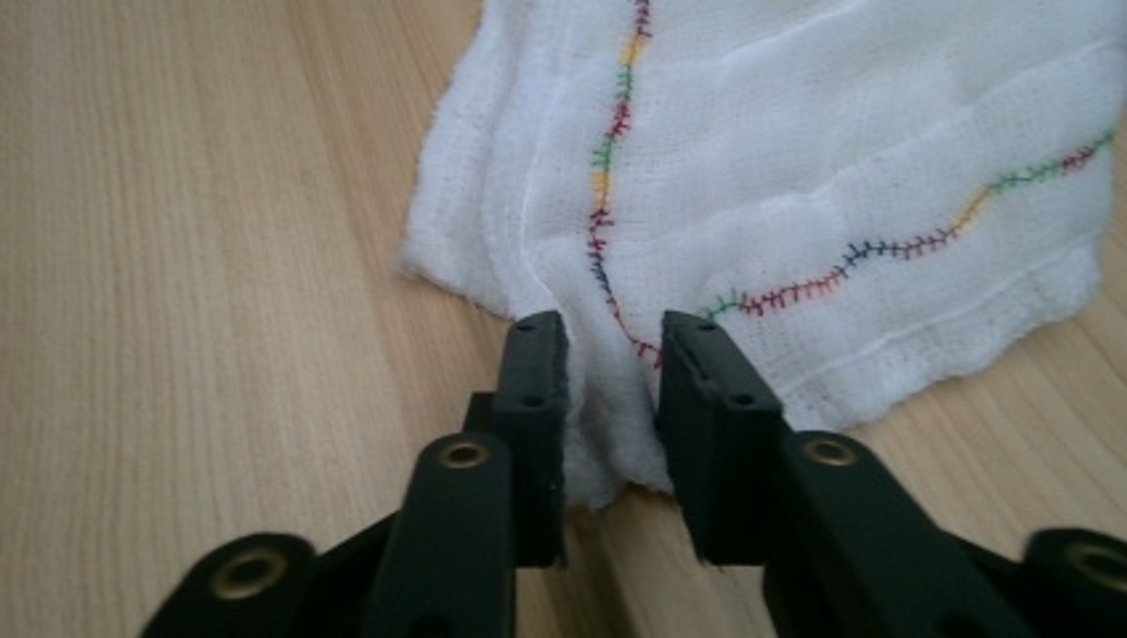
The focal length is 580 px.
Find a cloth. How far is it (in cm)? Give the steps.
Position in the image: (804, 168)
Edge pixels: (402, 253), (1096, 253)
Size in the image = 1096 - 402 = 694 px
Physical size ~ 15.6 cm
Depth = focal length * physical size / size in the image = 580 * 15.6 / 694 = 13.0 cm
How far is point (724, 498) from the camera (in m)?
0.07
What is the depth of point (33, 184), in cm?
12.6
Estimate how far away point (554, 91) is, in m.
0.14
